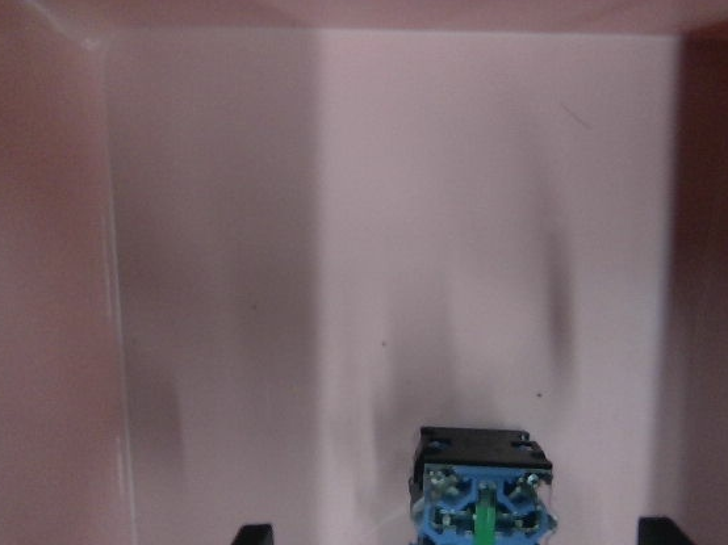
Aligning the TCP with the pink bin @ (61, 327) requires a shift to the left.
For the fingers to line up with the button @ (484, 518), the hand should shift 7 millimetres to the right.
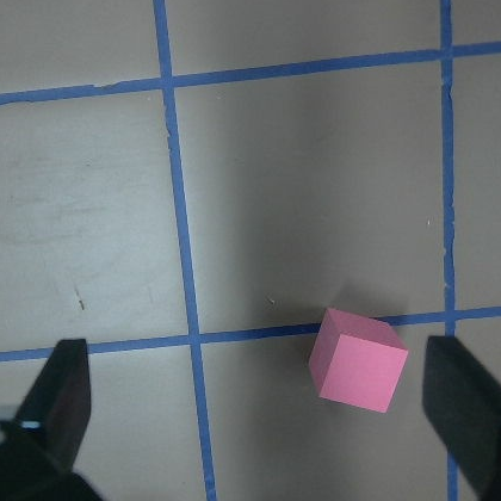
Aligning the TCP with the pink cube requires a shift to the right.
